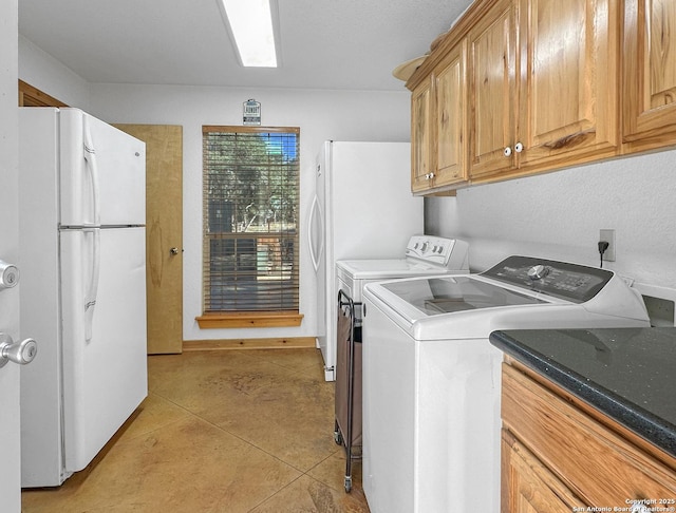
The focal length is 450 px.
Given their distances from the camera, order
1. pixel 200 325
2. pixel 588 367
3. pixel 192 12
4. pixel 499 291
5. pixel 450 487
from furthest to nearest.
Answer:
pixel 200 325
pixel 192 12
pixel 499 291
pixel 450 487
pixel 588 367

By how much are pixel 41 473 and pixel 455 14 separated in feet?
10.9

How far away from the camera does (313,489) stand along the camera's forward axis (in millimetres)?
2051

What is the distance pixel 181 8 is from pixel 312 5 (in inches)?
31.6

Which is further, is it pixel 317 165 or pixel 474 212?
pixel 317 165

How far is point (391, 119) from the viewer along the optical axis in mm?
4355

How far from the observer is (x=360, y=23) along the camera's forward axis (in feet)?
9.45

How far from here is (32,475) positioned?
79.4 inches

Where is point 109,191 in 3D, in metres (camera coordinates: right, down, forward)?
(-1.17, -0.33, 2.28)

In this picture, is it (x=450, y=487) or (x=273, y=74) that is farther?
(x=273, y=74)

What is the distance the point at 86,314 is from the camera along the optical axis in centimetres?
206

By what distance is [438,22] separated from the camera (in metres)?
2.86

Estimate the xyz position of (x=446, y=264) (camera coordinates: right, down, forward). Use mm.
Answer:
(658, 48, 2711)

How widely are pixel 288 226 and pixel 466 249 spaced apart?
2061mm

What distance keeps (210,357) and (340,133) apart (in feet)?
8.03

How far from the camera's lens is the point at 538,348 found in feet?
2.82

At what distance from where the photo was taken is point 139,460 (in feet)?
7.55

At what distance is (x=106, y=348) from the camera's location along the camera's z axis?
2270mm

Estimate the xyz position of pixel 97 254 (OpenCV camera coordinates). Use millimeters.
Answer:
(-1140, -8, 2115)

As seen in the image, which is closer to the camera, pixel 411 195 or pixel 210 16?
pixel 210 16

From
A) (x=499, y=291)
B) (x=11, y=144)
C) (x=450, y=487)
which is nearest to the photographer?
(x=11, y=144)

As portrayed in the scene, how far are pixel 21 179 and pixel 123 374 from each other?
114 cm

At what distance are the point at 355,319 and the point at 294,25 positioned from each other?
198cm
